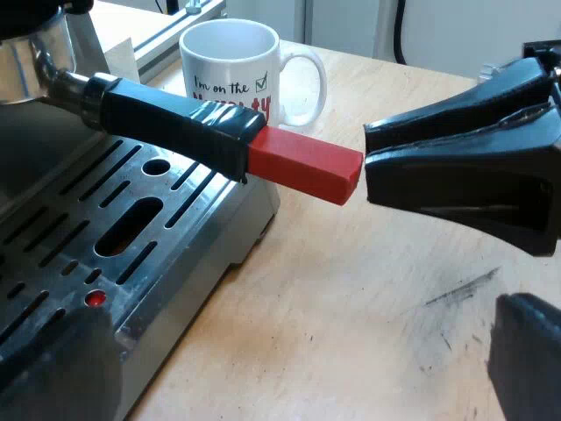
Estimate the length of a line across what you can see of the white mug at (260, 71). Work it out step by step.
True size ~ 13.3 cm
Opposite edges: (179, 43), (325, 95)
Apparent size = sqrt((325 - 179)**2 + (95 - 43)**2) = 155 px
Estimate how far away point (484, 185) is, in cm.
19.5
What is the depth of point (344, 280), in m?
0.37
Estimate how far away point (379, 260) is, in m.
0.39
